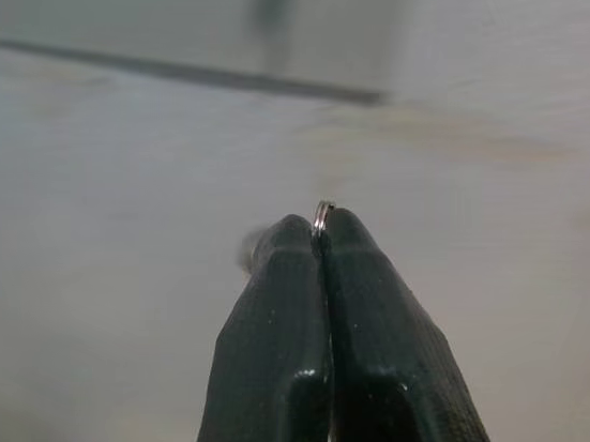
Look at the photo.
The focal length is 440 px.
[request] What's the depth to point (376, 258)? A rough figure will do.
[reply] 7 centimeters
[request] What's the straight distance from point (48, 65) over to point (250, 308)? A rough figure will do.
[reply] 41 centimeters
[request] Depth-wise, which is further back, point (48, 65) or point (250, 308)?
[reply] Point (48, 65)
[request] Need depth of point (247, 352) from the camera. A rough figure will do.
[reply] 6 centimeters
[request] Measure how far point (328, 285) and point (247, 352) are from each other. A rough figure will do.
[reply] 2 centimeters
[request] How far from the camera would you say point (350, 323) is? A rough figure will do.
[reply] 6 centimeters
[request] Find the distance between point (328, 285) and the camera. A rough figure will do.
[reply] 7 centimeters
